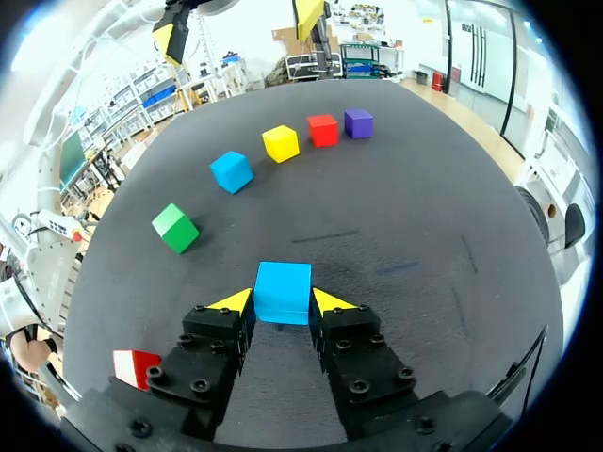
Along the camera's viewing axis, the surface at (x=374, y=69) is two hundred eighty-one centimetres out.
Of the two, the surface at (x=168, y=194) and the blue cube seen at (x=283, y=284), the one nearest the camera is the blue cube seen at (x=283, y=284).
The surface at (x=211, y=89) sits two hundred twenty centimetres from the camera.
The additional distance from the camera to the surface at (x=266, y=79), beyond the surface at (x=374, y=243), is three hundred seven centimetres.
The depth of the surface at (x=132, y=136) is three hundred forty-three centimetres.
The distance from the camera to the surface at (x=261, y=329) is twelve centimetres.
